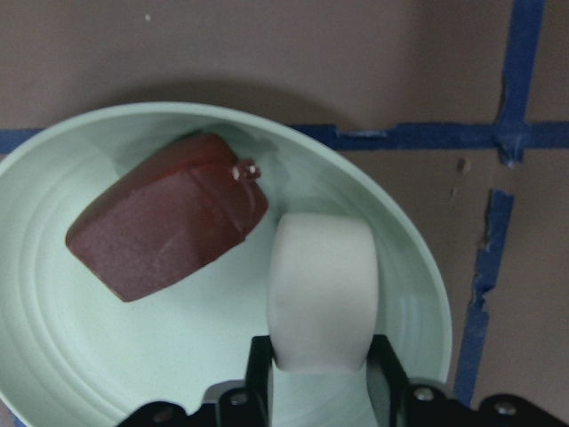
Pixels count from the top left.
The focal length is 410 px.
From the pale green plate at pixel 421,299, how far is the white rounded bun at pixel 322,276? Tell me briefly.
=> roughly 4.7 cm
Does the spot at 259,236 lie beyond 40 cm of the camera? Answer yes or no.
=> No.
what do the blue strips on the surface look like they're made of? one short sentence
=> They look like strips of adhesive tape.
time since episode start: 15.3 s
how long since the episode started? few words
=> 15.3 s
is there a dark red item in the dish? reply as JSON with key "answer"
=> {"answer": "yes"}
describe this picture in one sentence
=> Black gripper fingers are at a smooth white piece in a pale green dish that also holds a dark reddish-brown piece, on a brown surface marked with blue tape.
